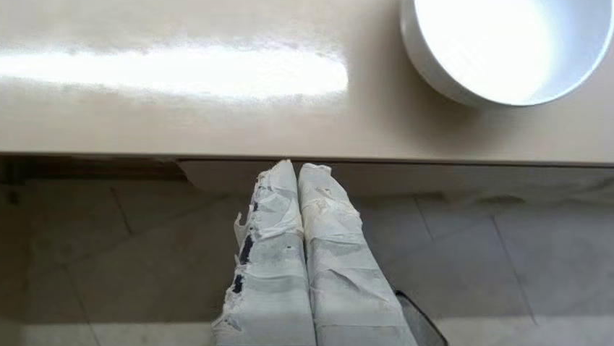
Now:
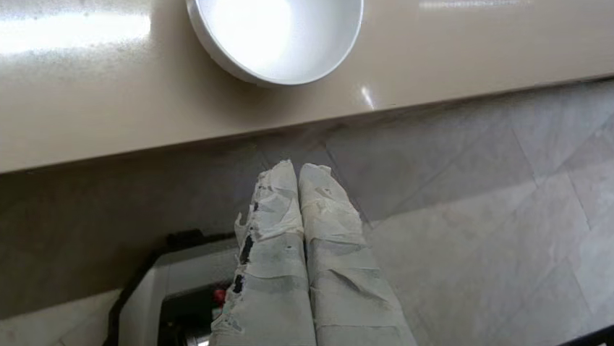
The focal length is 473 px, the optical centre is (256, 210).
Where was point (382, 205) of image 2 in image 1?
[552, 301]
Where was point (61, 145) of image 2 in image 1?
[242, 140]
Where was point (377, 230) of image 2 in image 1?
[542, 328]
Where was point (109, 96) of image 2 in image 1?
[298, 99]
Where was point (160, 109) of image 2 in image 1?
[346, 121]
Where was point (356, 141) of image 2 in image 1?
[534, 221]
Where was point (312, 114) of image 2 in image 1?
[515, 154]
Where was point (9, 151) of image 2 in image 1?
[194, 137]
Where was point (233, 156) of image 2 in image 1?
[390, 212]
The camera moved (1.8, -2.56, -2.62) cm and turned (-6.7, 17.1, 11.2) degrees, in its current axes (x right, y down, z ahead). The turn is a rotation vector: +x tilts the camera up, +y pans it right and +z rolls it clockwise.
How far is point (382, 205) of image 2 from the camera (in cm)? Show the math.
Match in image 1: (552, 301)
Lens distortion: small
Corrected for the turn = (552, 301) rotated by (6.7, -17.1, -11.2) degrees = (386, 198)
Disparity in y = 198 − 205 = -7 px, too small to triangulate
Estimated depth ≈ 152.1 cm
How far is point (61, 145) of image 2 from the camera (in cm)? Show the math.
Match in image 1: (242, 140)
Lens distortion: small
Corrected for the turn = (242, 140) rotated by (6.7, -17.1, -11.2) degrees = (73, 95)
Disparity in y = 95 − 145 = -50 px
Pixels from centre = 95 − 210 = -115 px
Depth = (focal length × move down − pixels from centre × move ahead) / disparity = (473 × (-2.56) − (-115) × (-2.62)) / (-50) = (-1210.88 − 301.3) / (-50) = -1512.18 / (-50) = 30.2 cm
